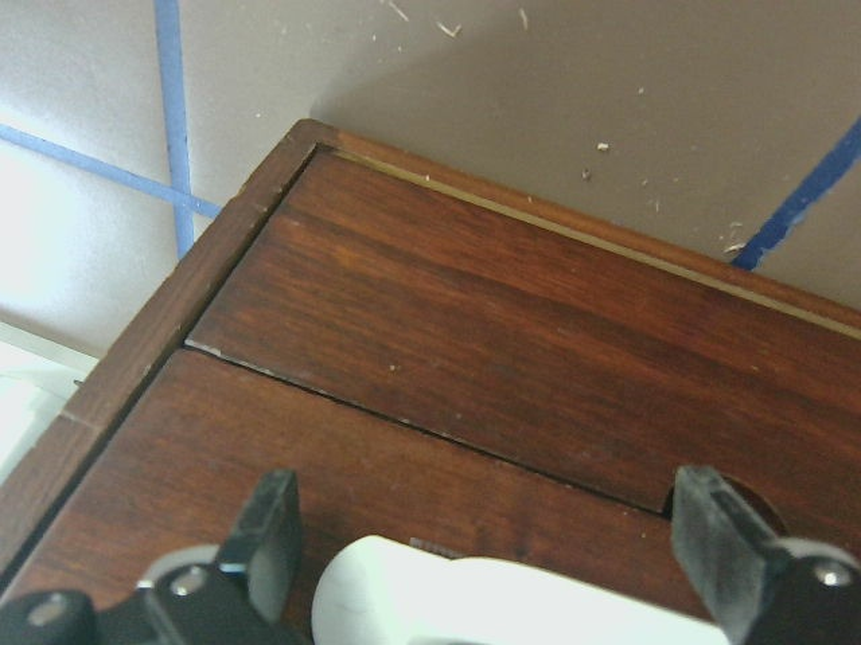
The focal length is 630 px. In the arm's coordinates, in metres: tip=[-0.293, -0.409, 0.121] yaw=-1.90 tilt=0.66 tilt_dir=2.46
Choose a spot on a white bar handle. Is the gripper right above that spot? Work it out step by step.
White bar handle: at (498, 606)
Going straight down, the gripper lands at: (559, 189)
Offset right in the picture: about 0.010 m (measured parallel to the ground, though from here the point appears left of the landing spot)
Offset up in the picture: about -0.013 m
Picture right, in the arm's axes = (cos(yaw), sin(yaw)) = (cos(-1.90), sin(-1.90)) = (-0.323, -0.946)
Picture up, in the arm's axes = (-sin(yaw), cos(yaw)) = (0.946, -0.323)
Move = offset right * picture right + offset up * picture up = 0.010 * (-0.323, -0.946) + (-0.013) * (0.946, -0.323) = (-0.016, -0.005) m
Goal = tip + move = (-0.293, -0.409) + (-0.016, -0.005) = (-0.309, -0.414) m
Length of the move = sqrt((-0.016)^2 + (-0.005)^2) = 0.017 m
Lined up (within 0.02 m)? 0.017 < 0.02, so yes
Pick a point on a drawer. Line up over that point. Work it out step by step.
Drawer: at (242, 444)
Going straight down, the gripper lands at: (559, 189)
Offset right in the picture: about -0.060 m
Offset up in the picture: about 0.007 m (measured parallel to the ground, though from here the point appears below the landing spot)
Picture right, in the arm's axes = (cos(yaw), sin(yaw)) = (cos(-1.90), sin(-1.90)) = (-0.323, -0.946)
Picture up, in the arm's axes = (-sin(yaw), cos(yaw)) = (0.946, -0.323)
Move = offset right * picture right + offset up * picture up = -0.060 * (-0.323, -0.946) + 0.007 * (0.946, -0.323) = (0.026, 0.054) m
Goal = tip + move = (-0.293, -0.409) + (0.026, 0.054) = (-0.267, -0.355) m
Length of the move = sqrt(0.026^2 + 0.054^2) = 0.060 m
Already lined up (within 0.02 m)? 0.060 >= 0.02, so no
